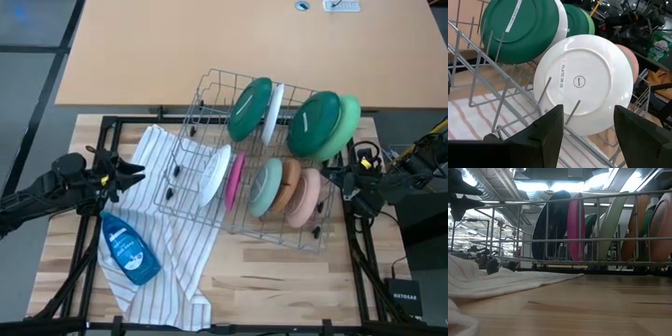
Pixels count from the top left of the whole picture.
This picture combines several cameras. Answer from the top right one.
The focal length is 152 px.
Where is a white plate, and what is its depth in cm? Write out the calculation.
Position in the image: (583, 84)
Opposite edges: (543, 57), (626, 107)
Size in pixels = sqrt((626 - 543)**2 + (107 - 57)**2) = 97 px
True size ~ 20.7 cm
Depth = focal length * true size / size in pixels = 152 * 20.7 / 97 = 32.4 cm
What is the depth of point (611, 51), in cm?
30.0
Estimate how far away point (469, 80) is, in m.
0.37
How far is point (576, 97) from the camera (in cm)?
30.1
